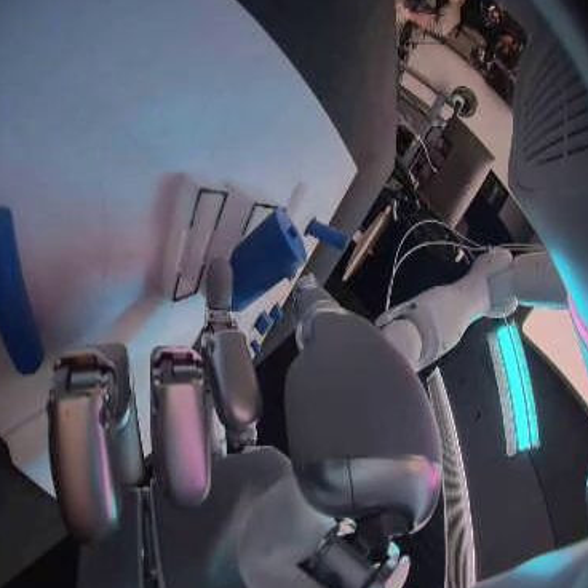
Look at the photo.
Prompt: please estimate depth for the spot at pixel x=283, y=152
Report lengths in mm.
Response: 141 mm

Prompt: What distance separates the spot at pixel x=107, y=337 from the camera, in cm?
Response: 8.7 cm

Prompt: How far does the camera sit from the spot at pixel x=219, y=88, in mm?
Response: 76 mm

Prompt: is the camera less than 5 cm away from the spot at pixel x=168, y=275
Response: Nope

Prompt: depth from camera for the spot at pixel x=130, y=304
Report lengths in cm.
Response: 9.3 cm

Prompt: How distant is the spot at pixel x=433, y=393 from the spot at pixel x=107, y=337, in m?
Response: 3.492 m

